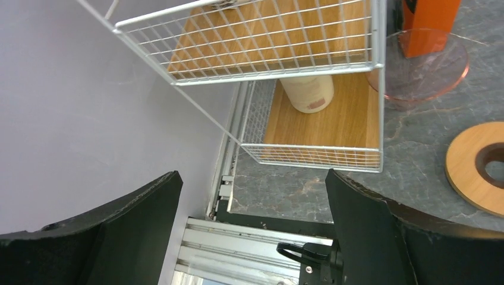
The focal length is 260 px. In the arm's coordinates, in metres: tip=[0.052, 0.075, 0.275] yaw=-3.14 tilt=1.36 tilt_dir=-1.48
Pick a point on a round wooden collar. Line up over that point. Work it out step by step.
Round wooden collar: at (476, 146)
Going straight down, the gripper lands at: (325, 232)
Offset right in the picture ≈ 0.205 m
Offset up in the picture ≈ 0.089 m
Picture right, in the arm's axes = (cos(yaw), sin(yaw)) = (cos(-3.14), sin(-3.14)) = (-1.000, -0.002)
Picture up, in the arm's axes = (-sin(yaw), cos(yaw)) = (0.002, -1.000)
Move = offset right × picture right + offset up × picture up = 0.205 × (-1.000, -0.002) + 0.089 × (0.002, -1.000) = (-0.205, -0.089) m
Goal = tip + move = (0.052, 0.075) + (-0.205, -0.089) = (-0.153, -0.014) m
Distance to move = √((-0.205)² + (-0.089)²) = 0.223 m
Lined up already (within 0.02 m)? 0.223 ≥ 0.02, so no
